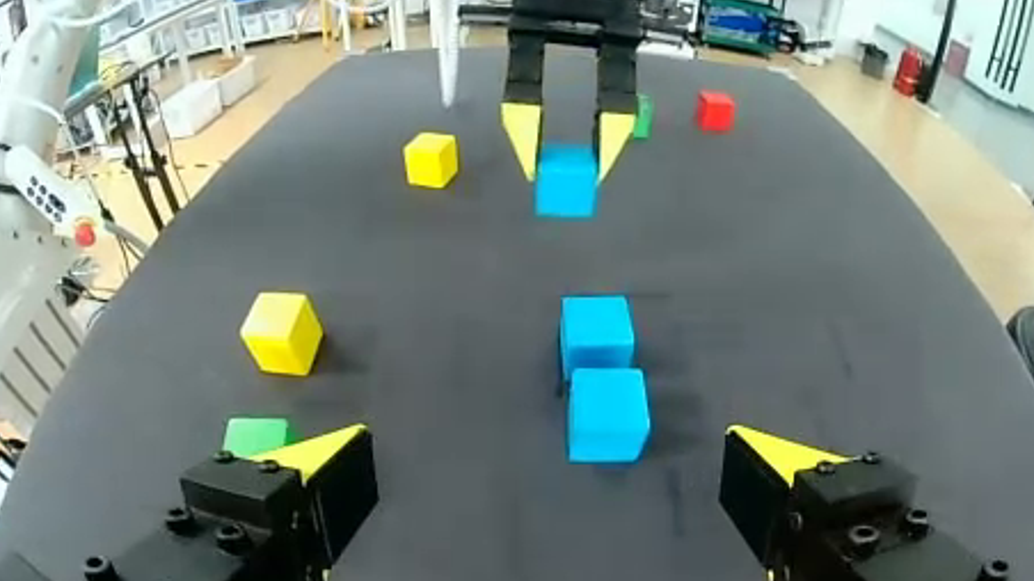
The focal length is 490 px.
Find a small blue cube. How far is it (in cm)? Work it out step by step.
Pixel: (609, 424)
Edge pixels: (570, 416), (648, 416)
Span in the image = 648 - 570 = 78 px
Actual span ≈ 3.1 cm
Distance from the camera = focal length · actual span / span in the image = 490 · 3.1 / 78 = 19.5 cm
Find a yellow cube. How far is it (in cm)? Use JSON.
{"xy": [280, 332], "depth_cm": 20.0}
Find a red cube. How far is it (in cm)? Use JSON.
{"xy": [717, 108], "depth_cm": 44.6}
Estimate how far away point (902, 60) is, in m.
3.270
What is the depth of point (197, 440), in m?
0.179
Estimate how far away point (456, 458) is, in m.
0.193
